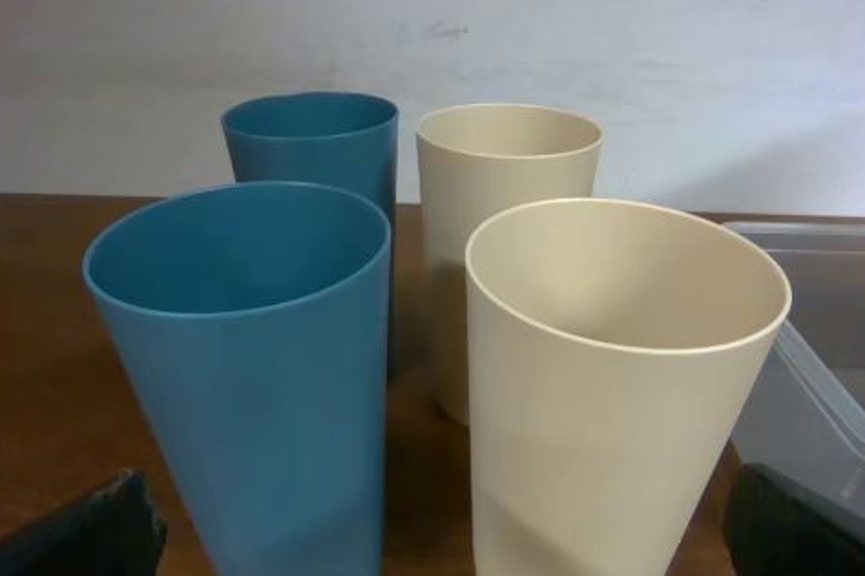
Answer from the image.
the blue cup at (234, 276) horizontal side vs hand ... left
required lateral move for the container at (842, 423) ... right
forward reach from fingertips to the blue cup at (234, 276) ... 137 mm
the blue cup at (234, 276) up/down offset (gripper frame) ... down: 24 mm
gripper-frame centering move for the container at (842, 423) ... right: 150 mm / down: 71 mm
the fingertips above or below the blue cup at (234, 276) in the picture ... below
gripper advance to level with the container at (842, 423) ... 107 mm
